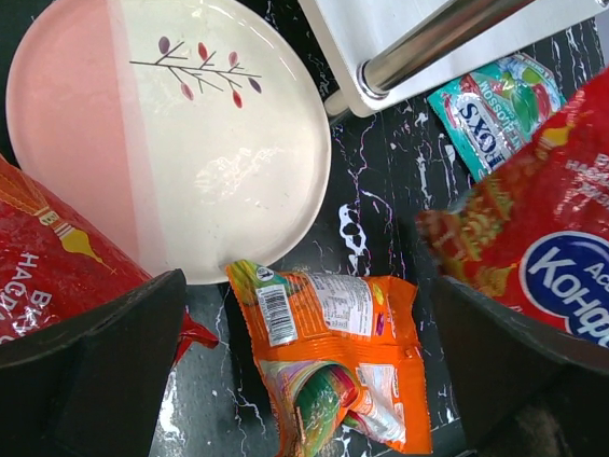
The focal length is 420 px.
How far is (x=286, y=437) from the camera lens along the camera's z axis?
24.5 centimetres

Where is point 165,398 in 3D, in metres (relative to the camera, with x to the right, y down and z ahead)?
(-0.084, 0.103, 0.257)

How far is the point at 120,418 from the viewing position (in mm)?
98

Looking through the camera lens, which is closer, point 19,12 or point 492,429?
point 492,429

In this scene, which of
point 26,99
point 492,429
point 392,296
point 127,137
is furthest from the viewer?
point 392,296

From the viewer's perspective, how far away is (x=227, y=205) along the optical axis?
0.943 feet

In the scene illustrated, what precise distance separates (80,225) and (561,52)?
0.66 m

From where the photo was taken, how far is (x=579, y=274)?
0.789 ft

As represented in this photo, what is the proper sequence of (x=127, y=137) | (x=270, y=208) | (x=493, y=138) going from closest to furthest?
(x=127, y=137) → (x=270, y=208) → (x=493, y=138)

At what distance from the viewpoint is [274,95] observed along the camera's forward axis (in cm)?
31.9

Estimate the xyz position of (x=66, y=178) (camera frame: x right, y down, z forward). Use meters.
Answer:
(-0.134, -0.028, 0.238)

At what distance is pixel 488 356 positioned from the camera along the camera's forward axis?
0.10 m

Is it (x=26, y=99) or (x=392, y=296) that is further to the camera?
(x=392, y=296)

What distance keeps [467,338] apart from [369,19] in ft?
0.86

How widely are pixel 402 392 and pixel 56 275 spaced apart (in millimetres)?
254

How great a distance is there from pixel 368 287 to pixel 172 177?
0.16 metres

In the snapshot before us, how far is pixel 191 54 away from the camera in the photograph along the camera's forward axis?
290mm

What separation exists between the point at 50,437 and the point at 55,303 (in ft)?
0.41

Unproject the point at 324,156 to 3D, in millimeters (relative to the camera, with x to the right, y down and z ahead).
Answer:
(16, -56, 329)

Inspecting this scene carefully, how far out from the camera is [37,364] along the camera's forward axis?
6.9 centimetres

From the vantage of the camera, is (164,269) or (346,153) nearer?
(164,269)

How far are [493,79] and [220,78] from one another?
0.30 metres

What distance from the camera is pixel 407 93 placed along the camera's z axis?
0.31m
